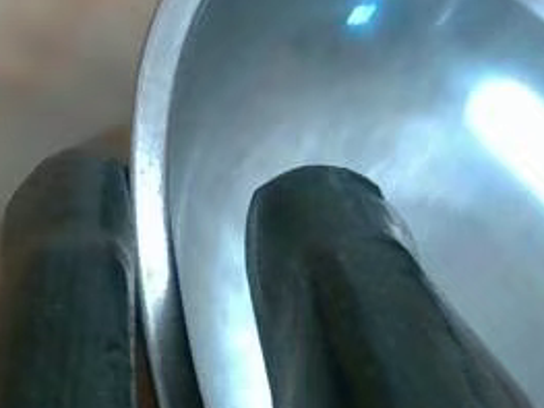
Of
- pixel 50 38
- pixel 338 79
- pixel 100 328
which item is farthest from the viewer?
pixel 338 79

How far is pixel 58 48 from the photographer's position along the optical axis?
0.161 metres

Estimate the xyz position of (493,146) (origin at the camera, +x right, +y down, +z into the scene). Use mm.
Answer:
(52, -14, 211)

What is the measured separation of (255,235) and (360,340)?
0.030 m

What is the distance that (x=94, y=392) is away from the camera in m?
0.062

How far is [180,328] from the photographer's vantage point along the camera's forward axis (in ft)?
0.302

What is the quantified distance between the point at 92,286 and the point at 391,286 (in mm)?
26

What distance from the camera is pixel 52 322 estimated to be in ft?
0.216

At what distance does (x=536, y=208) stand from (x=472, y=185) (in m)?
0.019

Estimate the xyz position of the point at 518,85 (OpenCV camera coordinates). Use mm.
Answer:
(57, -28, 209)

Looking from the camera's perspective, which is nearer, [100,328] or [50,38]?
[100,328]

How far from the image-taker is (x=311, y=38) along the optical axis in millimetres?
179

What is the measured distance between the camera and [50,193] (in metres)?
0.092

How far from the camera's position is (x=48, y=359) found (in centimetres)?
6.3

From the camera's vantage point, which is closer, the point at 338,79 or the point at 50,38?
the point at 50,38

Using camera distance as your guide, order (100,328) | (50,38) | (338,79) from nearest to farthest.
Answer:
(100,328) → (50,38) → (338,79)

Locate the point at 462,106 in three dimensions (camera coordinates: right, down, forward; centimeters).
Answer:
(4.4, -2.3, 20.7)

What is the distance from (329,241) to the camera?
0.275 feet

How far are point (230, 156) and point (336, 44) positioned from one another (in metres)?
0.038

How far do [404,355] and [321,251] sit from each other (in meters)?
0.016

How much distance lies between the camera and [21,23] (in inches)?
6.26

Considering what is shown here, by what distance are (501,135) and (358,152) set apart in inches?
1.72
